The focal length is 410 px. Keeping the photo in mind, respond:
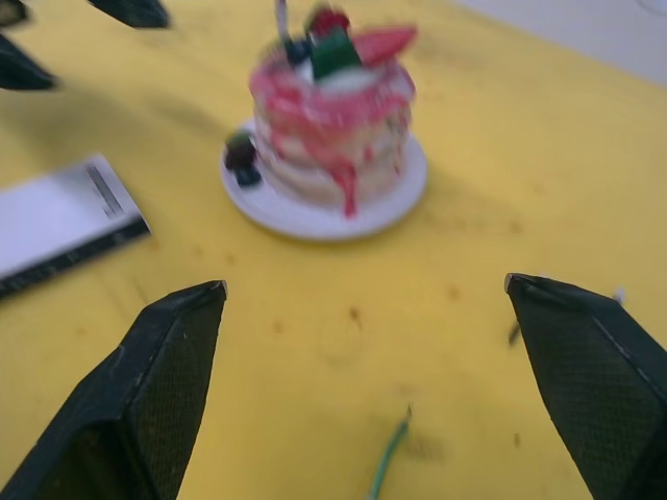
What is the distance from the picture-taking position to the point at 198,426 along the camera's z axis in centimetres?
8.4

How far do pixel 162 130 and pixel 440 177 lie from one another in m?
0.190

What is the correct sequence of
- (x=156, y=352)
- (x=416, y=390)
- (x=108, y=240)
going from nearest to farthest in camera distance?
1. (x=156, y=352)
2. (x=416, y=390)
3. (x=108, y=240)

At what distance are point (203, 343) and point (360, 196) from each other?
14.3 centimetres

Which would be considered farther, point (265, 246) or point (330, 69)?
point (265, 246)

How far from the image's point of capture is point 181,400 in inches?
2.87

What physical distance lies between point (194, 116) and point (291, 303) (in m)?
0.167

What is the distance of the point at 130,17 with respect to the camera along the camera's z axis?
0.686 ft

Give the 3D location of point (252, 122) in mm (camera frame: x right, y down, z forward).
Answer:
(-53, -79, 258)

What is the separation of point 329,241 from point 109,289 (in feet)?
0.379

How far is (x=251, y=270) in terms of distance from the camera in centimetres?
21.2

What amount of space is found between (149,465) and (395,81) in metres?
0.180

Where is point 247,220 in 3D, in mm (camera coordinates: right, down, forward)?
(-50, -15, 232)

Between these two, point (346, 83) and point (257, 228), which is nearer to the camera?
point (346, 83)

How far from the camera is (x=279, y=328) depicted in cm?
19.2

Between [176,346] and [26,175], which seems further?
[26,175]

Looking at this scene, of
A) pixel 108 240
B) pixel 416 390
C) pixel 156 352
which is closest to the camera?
pixel 156 352

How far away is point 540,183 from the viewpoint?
0.854 ft

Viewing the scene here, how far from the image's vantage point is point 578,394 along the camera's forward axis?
0.243 feet

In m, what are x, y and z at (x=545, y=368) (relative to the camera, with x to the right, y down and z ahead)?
(0.045, 0.026, 0.085)

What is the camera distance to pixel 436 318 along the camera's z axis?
199 millimetres

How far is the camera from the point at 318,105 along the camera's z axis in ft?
0.606
